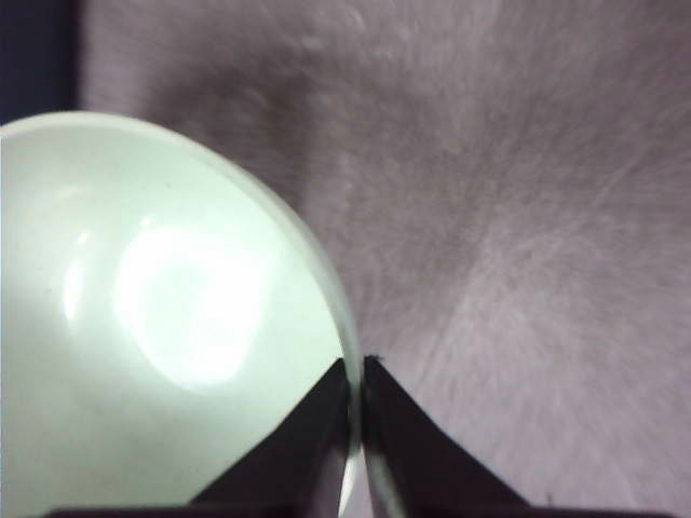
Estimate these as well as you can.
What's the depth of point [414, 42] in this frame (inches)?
That's 6.8 in.

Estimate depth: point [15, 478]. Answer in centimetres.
Approximately 14.0 cm.

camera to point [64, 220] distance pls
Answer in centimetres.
I'd say 14.6 cm.

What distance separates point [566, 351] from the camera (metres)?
It's about 0.185 m away.

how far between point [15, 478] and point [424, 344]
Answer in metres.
It comes to 0.139 m.

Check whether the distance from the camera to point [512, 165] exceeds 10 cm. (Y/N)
Y

